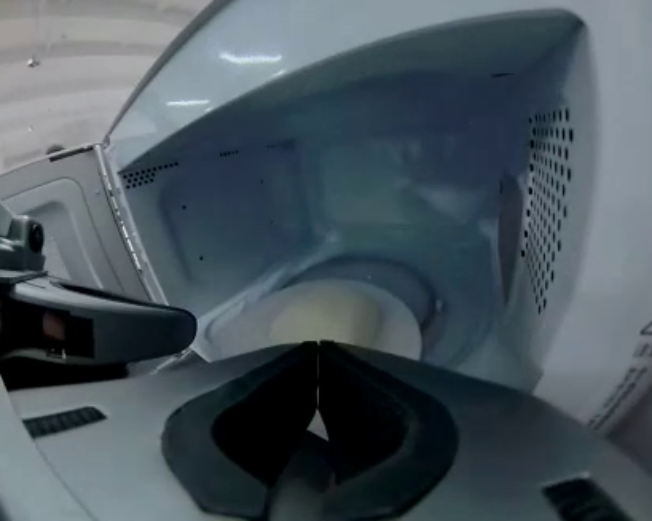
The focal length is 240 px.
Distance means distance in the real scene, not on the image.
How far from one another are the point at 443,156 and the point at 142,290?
374 mm

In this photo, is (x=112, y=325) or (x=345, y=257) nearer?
(x=112, y=325)

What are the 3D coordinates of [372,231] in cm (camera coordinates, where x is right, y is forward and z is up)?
(7.2, 36.7, 4.4)

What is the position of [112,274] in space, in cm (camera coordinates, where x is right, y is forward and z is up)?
(-20.3, 18.6, -2.0)

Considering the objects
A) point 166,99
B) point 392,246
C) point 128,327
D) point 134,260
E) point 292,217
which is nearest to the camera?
point 166,99

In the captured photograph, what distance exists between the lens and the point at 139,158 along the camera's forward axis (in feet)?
0.423

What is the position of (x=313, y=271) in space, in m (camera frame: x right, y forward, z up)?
(-0.017, 0.317, -0.015)

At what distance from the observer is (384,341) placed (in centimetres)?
16.8

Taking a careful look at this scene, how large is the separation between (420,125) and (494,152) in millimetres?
95

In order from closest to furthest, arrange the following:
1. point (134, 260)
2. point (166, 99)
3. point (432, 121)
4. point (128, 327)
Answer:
1. point (166, 99)
2. point (128, 327)
3. point (134, 260)
4. point (432, 121)

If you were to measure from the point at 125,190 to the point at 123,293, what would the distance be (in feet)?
0.331

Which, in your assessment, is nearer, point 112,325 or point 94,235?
point 112,325

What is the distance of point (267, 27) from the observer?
45 millimetres

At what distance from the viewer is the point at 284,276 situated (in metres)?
0.321

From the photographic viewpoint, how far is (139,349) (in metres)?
0.108

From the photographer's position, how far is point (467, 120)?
221 millimetres

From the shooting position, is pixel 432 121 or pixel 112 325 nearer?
pixel 112 325

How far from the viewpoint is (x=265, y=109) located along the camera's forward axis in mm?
84

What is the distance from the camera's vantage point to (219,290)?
0.280m

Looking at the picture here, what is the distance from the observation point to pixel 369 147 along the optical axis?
1.013 ft

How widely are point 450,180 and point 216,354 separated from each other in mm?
333

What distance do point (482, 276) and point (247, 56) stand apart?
26.9 cm

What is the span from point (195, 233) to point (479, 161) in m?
0.335
